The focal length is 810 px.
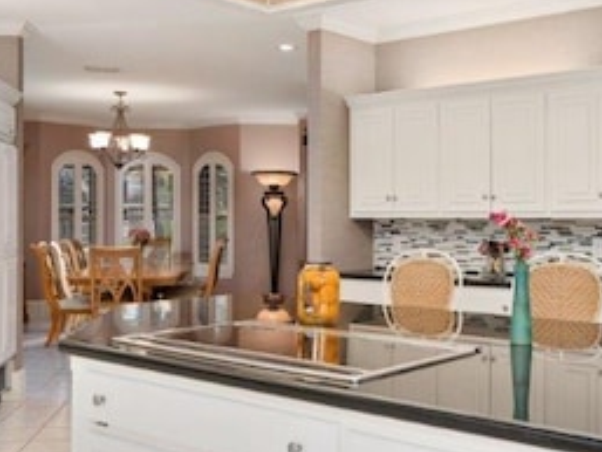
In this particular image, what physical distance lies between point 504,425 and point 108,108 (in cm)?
899

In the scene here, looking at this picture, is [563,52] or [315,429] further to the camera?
[563,52]

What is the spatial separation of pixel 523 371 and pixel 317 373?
475 mm

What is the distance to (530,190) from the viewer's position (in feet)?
16.3

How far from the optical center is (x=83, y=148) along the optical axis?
1097 cm

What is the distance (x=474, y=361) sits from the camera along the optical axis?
77.7 inches

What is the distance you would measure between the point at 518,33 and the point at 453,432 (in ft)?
13.9

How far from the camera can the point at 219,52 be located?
21.5ft

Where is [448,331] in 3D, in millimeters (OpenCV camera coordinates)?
(454, 322, 2479)

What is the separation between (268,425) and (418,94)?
12.9ft

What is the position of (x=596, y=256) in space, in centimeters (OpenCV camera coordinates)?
(187, 19, 505)

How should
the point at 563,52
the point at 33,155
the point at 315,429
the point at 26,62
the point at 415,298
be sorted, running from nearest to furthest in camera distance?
the point at 315,429, the point at 415,298, the point at 563,52, the point at 26,62, the point at 33,155

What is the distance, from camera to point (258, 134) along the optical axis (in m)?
11.0

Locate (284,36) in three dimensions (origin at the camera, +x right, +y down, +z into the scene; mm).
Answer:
(-112, -1371, 5868)

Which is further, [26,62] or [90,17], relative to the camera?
[26,62]

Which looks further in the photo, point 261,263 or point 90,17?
point 261,263

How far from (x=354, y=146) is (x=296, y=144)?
211 inches

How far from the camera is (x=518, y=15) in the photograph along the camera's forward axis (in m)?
5.19

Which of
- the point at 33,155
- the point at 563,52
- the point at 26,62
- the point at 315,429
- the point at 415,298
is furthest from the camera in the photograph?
the point at 33,155

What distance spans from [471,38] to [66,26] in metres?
2.84

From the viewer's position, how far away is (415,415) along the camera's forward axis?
1.54 m

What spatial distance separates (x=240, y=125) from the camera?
1102cm

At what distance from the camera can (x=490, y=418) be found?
1431 mm
